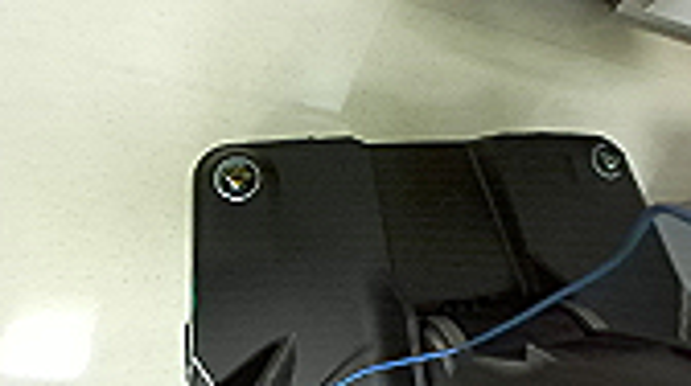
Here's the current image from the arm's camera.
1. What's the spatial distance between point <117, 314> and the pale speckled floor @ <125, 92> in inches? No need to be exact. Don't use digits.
seventeen inches
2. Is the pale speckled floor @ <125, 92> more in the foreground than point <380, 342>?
no
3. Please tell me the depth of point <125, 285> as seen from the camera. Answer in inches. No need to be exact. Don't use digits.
twenty-six inches
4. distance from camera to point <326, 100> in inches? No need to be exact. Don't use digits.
thirty-four inches
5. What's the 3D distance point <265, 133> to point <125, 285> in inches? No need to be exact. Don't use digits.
fifteen inches
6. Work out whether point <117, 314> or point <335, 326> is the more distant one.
point <117, 314>
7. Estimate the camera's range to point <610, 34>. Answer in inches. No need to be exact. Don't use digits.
forty-two inches
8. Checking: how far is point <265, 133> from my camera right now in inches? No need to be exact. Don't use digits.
thirty-one inches
